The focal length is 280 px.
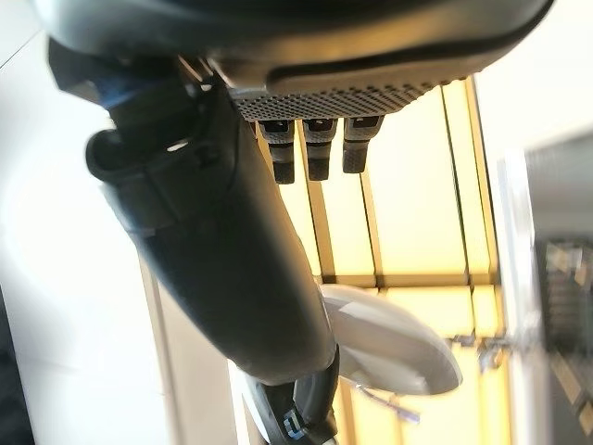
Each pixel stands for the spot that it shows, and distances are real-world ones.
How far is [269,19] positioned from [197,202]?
1.35 inches

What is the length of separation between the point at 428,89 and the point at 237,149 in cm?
4.8

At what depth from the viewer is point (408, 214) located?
732 mm

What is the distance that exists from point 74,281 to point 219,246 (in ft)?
3.44

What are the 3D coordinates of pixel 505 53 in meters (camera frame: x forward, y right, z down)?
(0.053, 0.040, -0.034)

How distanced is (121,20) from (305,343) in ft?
0.27

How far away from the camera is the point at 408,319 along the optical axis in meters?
0.28

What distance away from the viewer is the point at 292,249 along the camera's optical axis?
0.07 metres

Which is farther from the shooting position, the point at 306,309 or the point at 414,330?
the point at 414,330

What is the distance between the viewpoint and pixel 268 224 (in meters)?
0.07

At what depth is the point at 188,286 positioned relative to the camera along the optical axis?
66 mm

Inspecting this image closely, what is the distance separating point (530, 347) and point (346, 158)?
568mm

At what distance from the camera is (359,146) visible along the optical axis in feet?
0.48

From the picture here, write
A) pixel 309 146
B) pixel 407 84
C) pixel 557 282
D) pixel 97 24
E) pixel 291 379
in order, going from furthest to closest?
pixel 557 282
pixel 309 146
pixel 291 379
pixel 407 84
pixel 97 24

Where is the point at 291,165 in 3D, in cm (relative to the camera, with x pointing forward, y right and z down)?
(16.3, -0.3, -3.8)

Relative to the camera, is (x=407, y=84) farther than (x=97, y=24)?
Yes

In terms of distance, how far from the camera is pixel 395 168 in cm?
73.7

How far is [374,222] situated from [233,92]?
748 millimetres

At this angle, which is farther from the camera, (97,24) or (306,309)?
(306,309)

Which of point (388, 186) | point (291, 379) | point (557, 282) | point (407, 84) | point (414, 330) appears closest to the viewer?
point (407, 84)

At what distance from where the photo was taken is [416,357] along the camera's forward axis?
269mm

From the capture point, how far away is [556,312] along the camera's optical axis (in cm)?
45.6

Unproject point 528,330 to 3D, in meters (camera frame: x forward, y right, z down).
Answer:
(0.492, 0.408, 0.175)
